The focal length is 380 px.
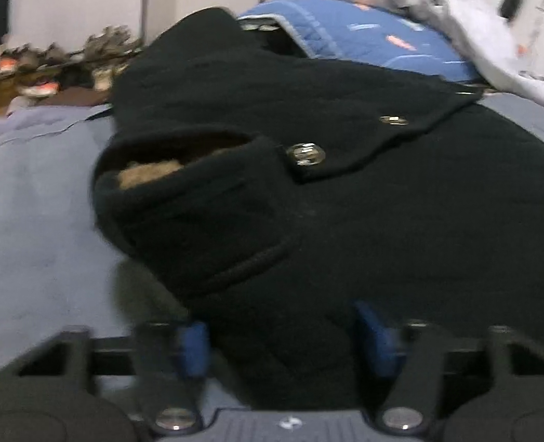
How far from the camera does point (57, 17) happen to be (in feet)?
4.793

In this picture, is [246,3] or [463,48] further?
[246,3]

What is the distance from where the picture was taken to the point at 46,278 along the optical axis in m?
0.169

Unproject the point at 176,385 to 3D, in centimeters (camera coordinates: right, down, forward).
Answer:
(-1.8, 3.1, 6.7)

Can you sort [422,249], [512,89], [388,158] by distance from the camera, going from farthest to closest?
1. [512,89]
2. [388,158]
3. [422,249]

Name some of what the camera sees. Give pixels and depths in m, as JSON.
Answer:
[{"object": "coat", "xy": [398, 188], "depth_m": 0.209}]

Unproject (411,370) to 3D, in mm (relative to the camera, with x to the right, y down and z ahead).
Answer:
(28, 30, 71)

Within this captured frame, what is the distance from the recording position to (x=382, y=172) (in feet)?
0.730

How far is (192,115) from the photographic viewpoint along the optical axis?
0.231 meters

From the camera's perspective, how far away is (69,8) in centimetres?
146.8

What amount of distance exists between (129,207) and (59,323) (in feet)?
0.280

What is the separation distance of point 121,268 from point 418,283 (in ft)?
0.458

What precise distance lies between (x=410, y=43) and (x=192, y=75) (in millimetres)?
509

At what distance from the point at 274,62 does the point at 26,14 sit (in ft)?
5.804

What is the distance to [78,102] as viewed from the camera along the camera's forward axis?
1.337 meters

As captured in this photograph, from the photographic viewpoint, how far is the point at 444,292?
150 mm

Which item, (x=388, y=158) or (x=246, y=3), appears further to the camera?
(x=246, y=3)

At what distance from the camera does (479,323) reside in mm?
131
